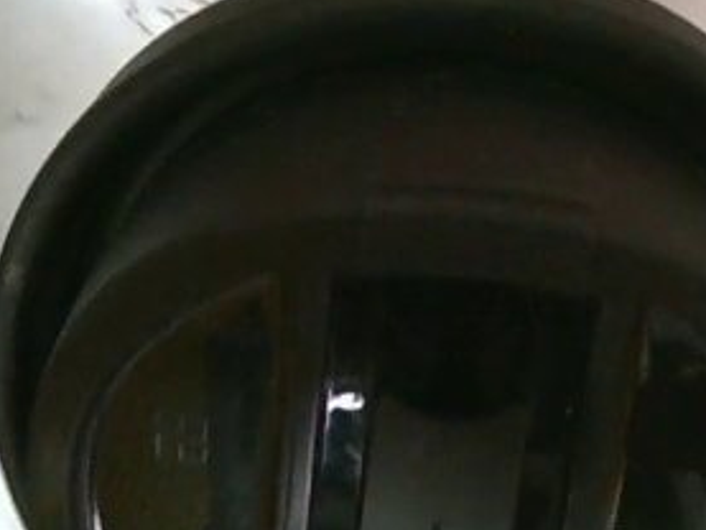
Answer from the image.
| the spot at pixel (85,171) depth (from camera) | 9.2 cm |
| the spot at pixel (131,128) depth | 9.0 cm |
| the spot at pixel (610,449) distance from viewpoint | 7.6 cm |
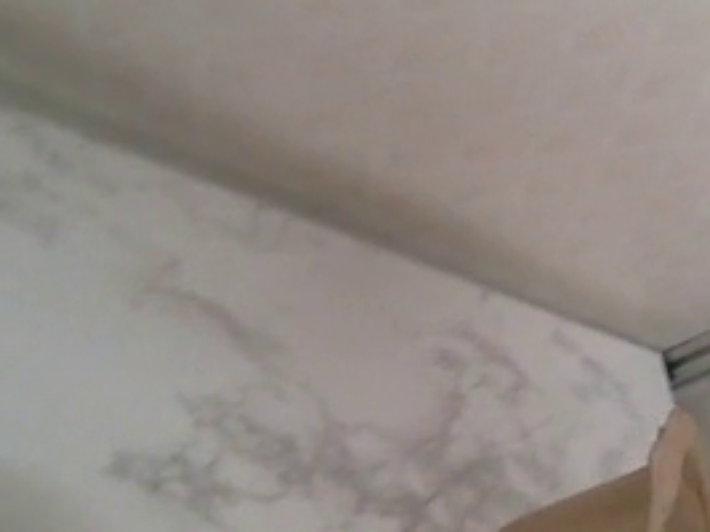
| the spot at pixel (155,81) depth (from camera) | 54.4 cm |
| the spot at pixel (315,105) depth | 57.2 cm |
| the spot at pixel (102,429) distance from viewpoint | 46.1 cm |
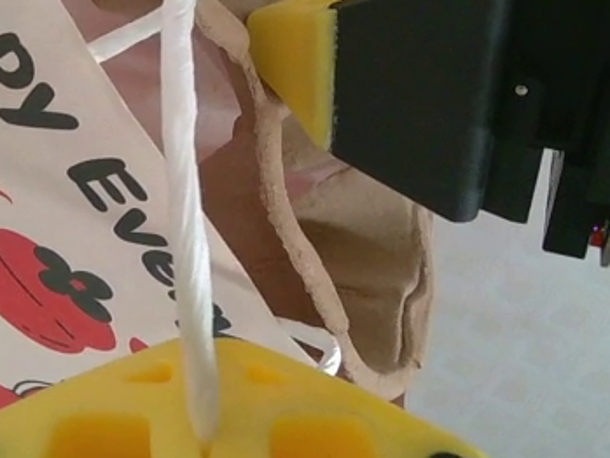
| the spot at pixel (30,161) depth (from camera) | 15.6 cm |
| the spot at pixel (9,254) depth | 18.4 cm |
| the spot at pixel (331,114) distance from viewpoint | 15.8 cm |
